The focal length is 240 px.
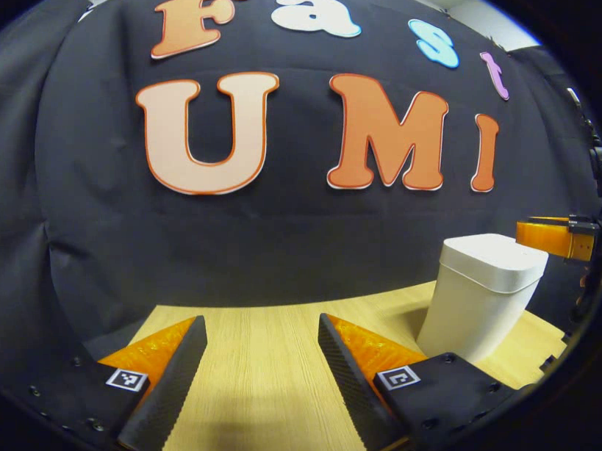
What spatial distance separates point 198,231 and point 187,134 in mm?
238

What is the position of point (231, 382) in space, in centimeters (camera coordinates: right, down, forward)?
(-10.8, 32.1, 31.9)

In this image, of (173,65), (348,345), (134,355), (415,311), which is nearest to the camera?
(134,355)

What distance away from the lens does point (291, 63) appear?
0.38 m

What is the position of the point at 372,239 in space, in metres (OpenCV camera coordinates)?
(0.174, 0.040, 0.553)

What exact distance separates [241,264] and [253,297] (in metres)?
0.11

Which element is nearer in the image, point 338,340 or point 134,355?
point 134,355

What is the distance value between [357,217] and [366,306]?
26.6 cm

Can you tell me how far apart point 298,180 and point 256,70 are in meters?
0.28

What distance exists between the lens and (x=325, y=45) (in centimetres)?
37.5

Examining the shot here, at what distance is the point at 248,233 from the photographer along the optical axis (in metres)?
0.49

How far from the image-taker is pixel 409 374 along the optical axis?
71mm

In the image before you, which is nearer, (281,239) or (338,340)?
(338,340)

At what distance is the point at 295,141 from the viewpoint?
445 millimetres

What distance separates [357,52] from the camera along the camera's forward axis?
392 mm

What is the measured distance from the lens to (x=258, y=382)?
1.079ft

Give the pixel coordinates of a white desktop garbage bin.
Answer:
(481, 294)

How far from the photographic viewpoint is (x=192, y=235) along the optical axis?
471 millimetres
